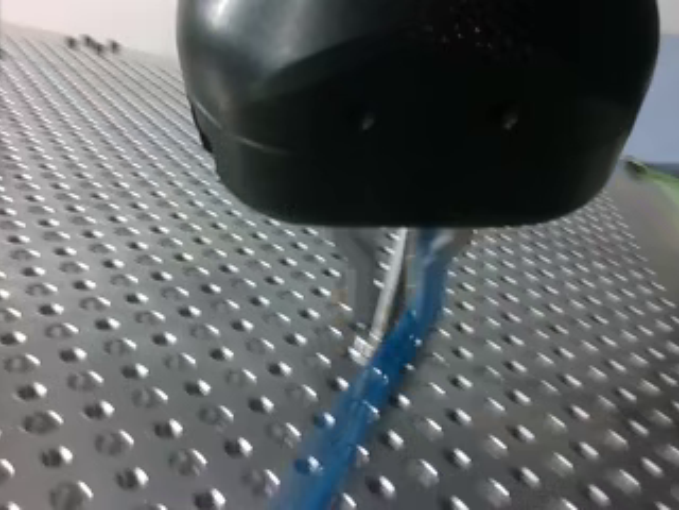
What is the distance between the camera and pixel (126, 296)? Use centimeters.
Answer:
23.4
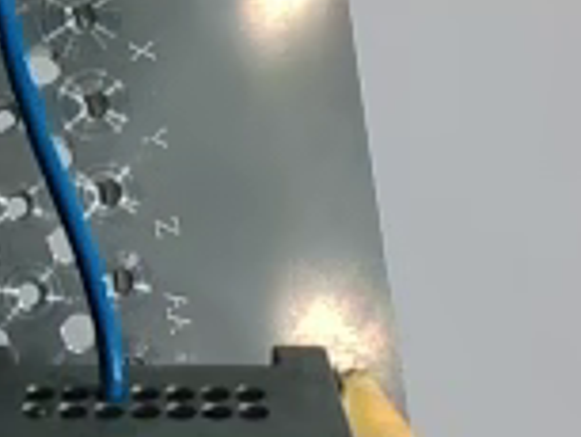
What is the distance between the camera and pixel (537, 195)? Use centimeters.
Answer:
29.1
